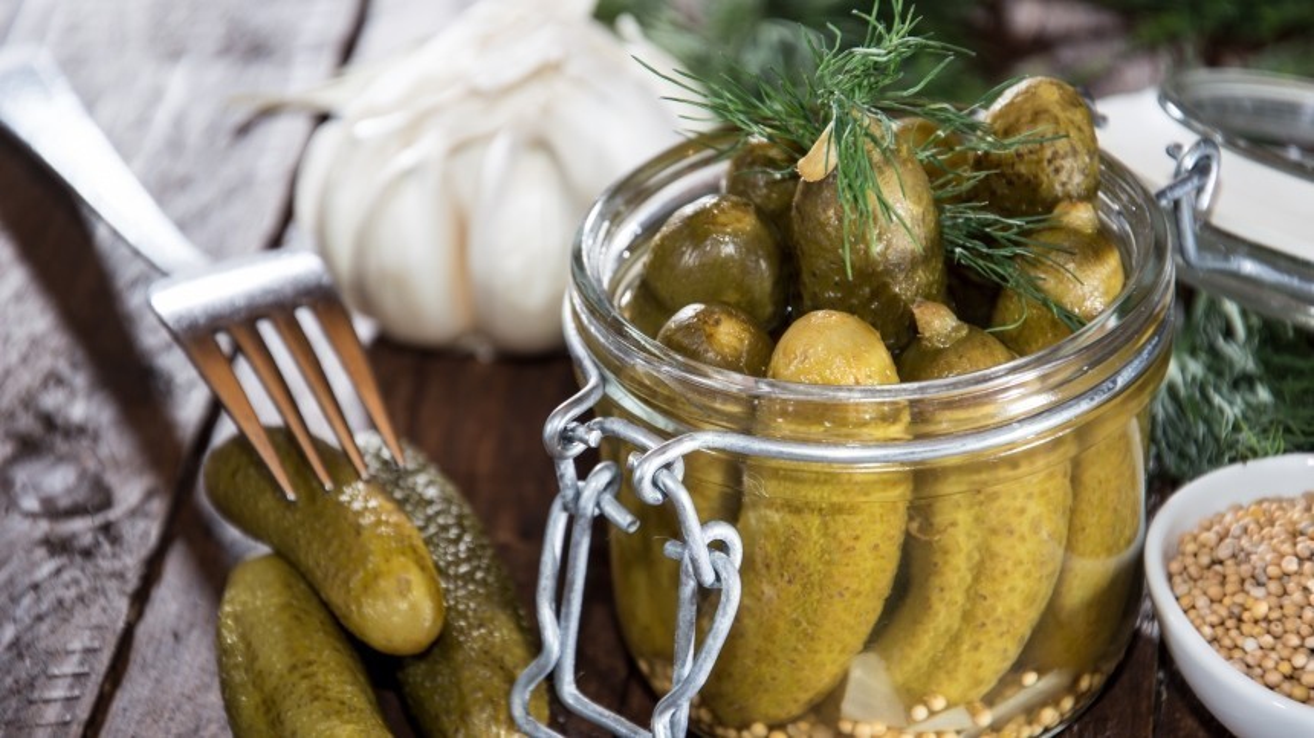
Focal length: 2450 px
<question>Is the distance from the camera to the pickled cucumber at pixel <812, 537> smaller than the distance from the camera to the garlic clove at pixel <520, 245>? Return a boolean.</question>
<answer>True</answer>
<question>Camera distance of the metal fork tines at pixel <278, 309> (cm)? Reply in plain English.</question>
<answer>Around 44.2 centimetres.</answer>
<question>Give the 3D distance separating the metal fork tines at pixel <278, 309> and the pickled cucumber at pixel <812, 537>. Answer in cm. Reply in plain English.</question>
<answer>Just about 12.6 centimetres.</answer>
